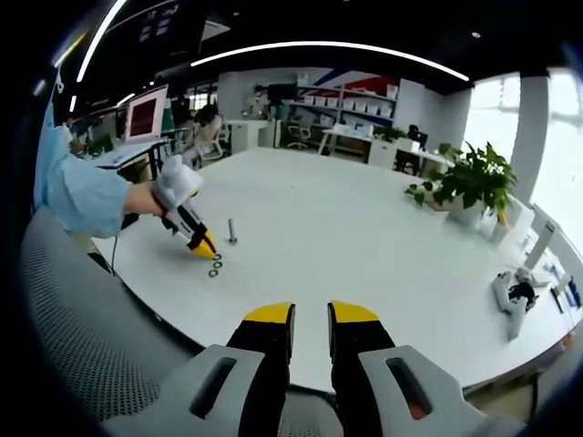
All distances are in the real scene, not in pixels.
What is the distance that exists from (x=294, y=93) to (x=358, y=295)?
4.370 metres

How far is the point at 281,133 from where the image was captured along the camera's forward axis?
14.235 feet

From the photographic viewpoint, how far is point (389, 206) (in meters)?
0.646

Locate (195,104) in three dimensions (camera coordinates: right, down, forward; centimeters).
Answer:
(-359.4, -371.2, 471.8)

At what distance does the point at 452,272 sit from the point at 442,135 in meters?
4.969

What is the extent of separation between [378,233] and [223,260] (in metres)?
0.385

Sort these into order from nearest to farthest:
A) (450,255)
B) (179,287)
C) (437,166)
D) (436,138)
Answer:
(179,287)
(450,255)
(437,166)
(436,138)

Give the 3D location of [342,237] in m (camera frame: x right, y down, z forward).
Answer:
(0.091, 0.047, 0.464)

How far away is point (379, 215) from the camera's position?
0.578 meters

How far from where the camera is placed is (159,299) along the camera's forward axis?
0.793ft

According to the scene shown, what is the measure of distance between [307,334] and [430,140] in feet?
17.819

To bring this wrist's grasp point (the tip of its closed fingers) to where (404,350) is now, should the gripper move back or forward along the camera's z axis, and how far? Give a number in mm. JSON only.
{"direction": "back", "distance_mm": 74}

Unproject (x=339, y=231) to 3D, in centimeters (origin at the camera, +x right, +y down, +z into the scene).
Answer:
(8.5, 3.5, 48.0)

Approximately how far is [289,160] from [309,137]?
4.100 m

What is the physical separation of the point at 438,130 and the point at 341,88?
9.384 ft

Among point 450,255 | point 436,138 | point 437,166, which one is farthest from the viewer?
point 436,138

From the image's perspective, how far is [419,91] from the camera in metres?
3.584

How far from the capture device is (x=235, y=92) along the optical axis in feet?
15.617

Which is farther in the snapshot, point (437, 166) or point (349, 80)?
point (349, 80)

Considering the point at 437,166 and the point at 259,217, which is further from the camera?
the point at 437,166

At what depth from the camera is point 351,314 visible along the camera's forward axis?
0.286ft

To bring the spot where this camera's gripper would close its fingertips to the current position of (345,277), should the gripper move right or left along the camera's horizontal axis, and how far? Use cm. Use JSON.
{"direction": "right", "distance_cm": 6.6}

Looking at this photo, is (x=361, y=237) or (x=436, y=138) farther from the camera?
(x=436, y=138)

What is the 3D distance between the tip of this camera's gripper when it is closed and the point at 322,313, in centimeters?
18.1

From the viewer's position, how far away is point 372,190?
2.463 ft

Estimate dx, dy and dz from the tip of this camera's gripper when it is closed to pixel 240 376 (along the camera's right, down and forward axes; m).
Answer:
(-0.033, -0.002, -0.083)

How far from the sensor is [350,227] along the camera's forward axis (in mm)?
504
